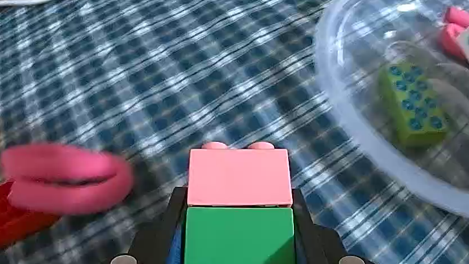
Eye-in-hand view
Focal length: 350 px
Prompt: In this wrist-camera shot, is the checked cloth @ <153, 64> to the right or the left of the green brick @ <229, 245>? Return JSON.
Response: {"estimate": "left"}

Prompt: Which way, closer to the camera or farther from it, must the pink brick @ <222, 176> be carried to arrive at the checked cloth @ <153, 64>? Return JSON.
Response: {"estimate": "farther"}

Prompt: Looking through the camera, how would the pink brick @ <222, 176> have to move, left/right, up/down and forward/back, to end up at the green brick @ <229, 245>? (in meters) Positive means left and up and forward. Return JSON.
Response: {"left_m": -0.002, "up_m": -0.019, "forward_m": -0.012}

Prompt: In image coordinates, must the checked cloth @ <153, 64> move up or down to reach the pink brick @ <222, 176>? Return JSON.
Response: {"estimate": "down"}

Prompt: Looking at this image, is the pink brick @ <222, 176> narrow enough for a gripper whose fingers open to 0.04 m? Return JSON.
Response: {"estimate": true}

